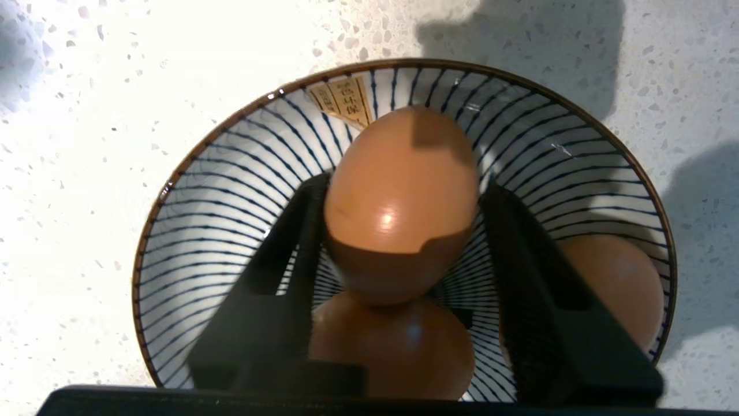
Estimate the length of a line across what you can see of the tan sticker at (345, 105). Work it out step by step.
Actual size ≈ 1.5 cm
Endpoints: (321, 111), (366, 100)
Size in pixels = √((366 - 321)² + (111 - 100)²) = 46 px
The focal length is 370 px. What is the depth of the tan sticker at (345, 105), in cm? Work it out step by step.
Distance = focal length · actual size / size in pixels = 370 · 1.5 / 46 = 12.1 cm
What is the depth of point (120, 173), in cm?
13.8
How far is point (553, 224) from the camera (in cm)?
14.5
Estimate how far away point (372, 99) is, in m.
0.12
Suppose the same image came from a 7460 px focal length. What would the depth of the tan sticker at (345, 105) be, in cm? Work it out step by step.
Distance = focal length · actual size / size in pixels = 7460 · 1.5 / 46 = 243.3 cm
